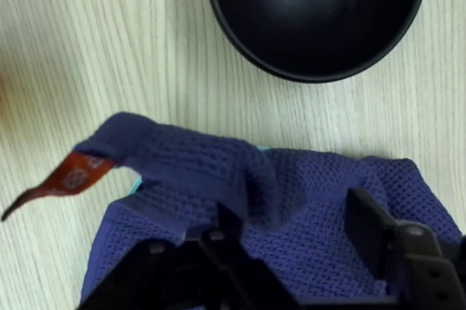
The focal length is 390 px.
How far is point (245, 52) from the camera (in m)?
0.212
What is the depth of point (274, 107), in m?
0.282
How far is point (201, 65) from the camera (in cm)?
27.4
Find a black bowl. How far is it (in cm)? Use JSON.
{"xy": [314, 29], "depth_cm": 26.8}
